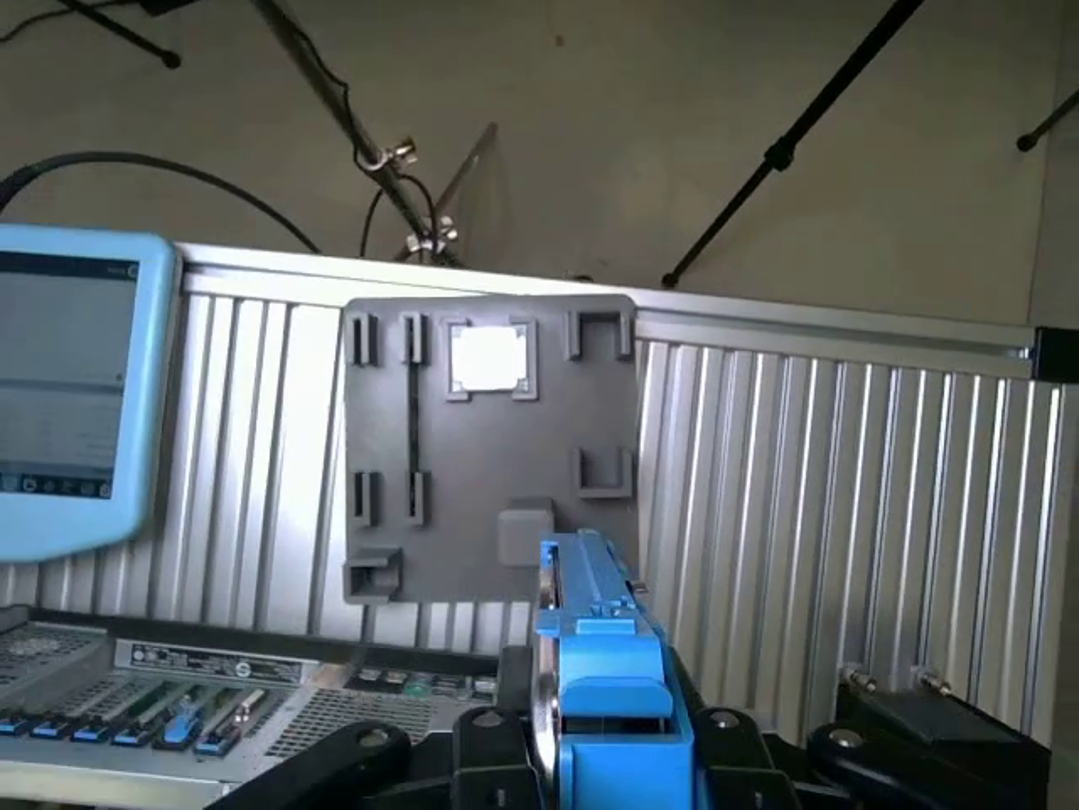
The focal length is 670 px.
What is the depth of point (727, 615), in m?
0.477
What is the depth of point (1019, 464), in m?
0.477
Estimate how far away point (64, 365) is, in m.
0.446
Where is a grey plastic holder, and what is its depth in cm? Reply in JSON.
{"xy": [493, 404], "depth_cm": 47.1}
